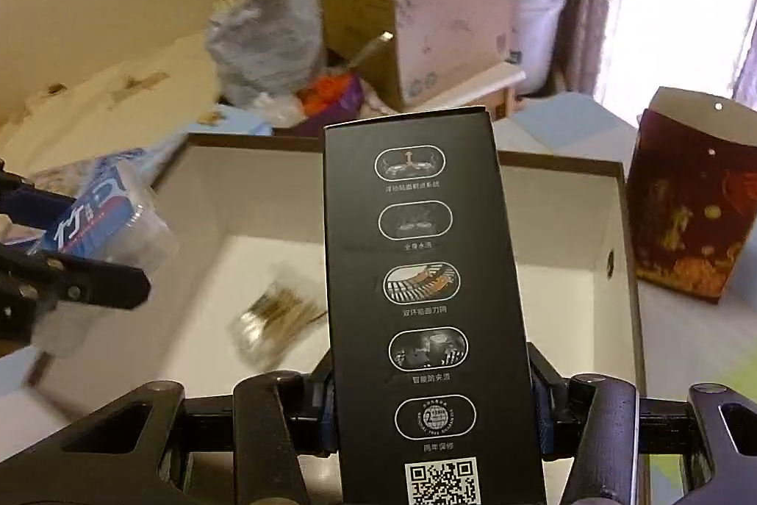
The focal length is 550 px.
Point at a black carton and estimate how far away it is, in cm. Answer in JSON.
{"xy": [437, 424], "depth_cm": 9.9}
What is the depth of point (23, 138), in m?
1.160
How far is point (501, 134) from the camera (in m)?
0.597
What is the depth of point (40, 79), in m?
1.312
